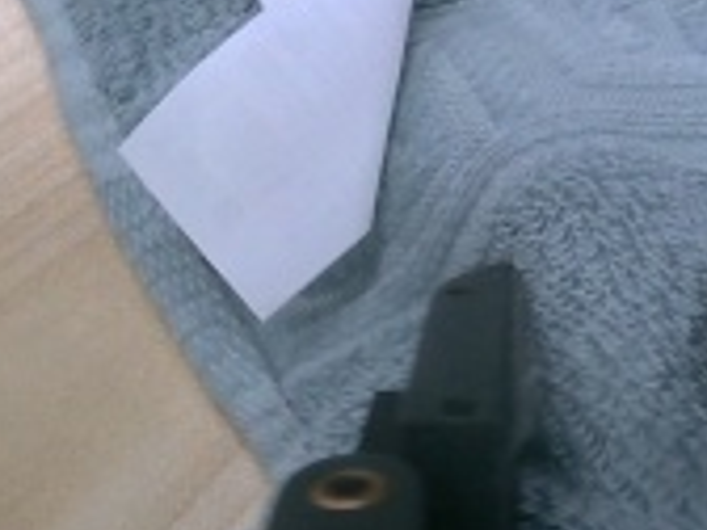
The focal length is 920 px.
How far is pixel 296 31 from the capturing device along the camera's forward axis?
128 millimetres

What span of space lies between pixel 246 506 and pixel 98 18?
90 millimetres

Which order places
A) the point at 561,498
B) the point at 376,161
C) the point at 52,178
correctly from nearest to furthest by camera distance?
1. the point at 561,498
2. the point at 376,161
3. the point at 52,178

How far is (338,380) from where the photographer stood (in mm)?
101

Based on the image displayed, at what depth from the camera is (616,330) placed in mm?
94

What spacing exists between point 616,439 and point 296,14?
0.244ft

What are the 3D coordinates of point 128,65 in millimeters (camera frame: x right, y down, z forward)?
(-35, -32, 156)

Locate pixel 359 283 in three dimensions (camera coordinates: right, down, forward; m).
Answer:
(0.001, 0.002, 0.111)

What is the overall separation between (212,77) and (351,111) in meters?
0.02

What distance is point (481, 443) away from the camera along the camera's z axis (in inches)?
2.91

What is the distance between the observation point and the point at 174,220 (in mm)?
120

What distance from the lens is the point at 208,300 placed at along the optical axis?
0.379ft

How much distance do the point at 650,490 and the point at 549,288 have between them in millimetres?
25

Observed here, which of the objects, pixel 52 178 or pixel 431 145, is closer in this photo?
pixel 431 145

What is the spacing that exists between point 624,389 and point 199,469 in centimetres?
5.6

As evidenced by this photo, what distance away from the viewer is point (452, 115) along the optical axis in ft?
0.40

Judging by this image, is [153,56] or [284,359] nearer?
[284,359]

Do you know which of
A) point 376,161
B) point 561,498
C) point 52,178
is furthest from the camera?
point 52,178

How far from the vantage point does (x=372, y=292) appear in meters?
0.11

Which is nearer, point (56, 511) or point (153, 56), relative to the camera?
point (56, 511)

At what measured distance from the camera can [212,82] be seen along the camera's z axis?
12.8 cm

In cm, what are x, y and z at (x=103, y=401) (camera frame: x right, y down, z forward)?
(-3.2, 1.8, 12.9)
